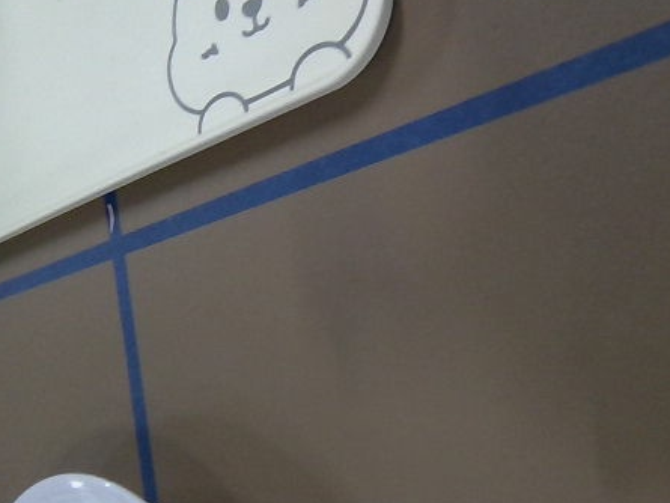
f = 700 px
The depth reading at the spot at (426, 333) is 9.8 inches.
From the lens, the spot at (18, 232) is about 15.6 inches away.
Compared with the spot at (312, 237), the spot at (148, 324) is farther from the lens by 2.4 inches.
